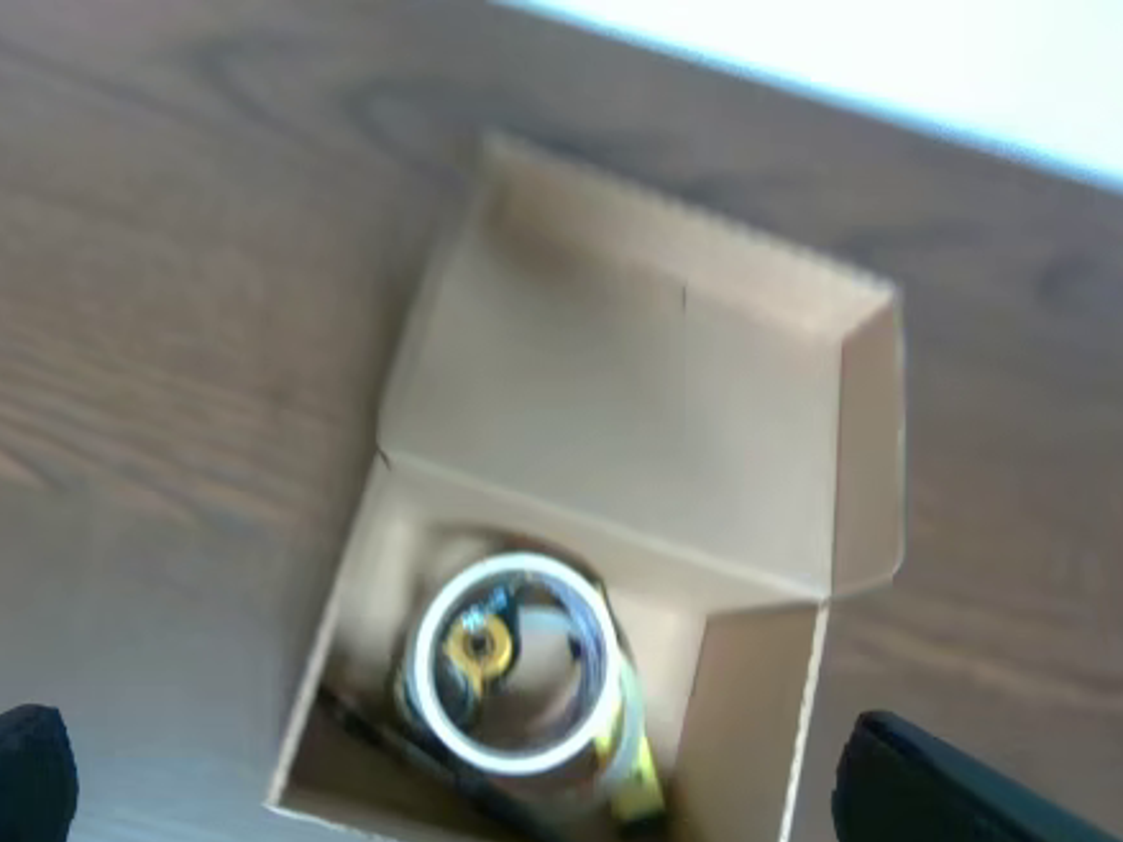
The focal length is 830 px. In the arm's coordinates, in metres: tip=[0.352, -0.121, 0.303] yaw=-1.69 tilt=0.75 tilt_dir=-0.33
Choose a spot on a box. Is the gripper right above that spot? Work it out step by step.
Box: pixel (643, 405)
Where the gripper would land: (320, 708)
Error right in the picture ~ 0.123 m
Error up in the picture ~ 0.125 m
Picture right, in the arm's axes = (cos(yaw), sin(yaw)) = (cos(-1.69), sin(-1.69)) = (-0.119, -0.993)
Picture up, in the arm's axes = (-sin(yaw), cos(yaw)) = (0.993, -0.119)
Move = error right * picture right + error up * picture up = 0.123 * (-0.119, -0.993) + 0.125 * (0.993, -0.119) = (0.109, -0.137) m
New position = tip + move = (0.352, -0.121) + (0.109, -0.137) = (0.461, -0.258) m
Distance to move = sqrt(0.109**2 + (-0.137)**2) = 0.175 m
Lined up (within 0.02 m)? 0.175 >= 0.02, so no
